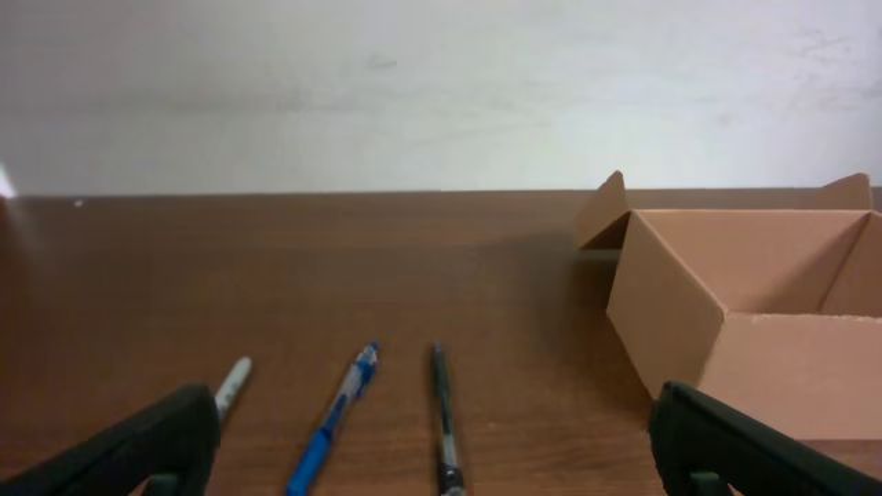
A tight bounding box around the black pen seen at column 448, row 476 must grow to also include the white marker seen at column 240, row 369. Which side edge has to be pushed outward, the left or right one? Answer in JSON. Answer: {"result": "left"}
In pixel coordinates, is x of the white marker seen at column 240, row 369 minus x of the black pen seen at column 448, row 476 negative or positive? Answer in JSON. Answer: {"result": "negative"}
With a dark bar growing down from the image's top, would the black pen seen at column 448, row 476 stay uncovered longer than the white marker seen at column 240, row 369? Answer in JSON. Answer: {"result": "yes"}
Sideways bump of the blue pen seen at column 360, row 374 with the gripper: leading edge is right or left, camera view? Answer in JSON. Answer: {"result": "left"}
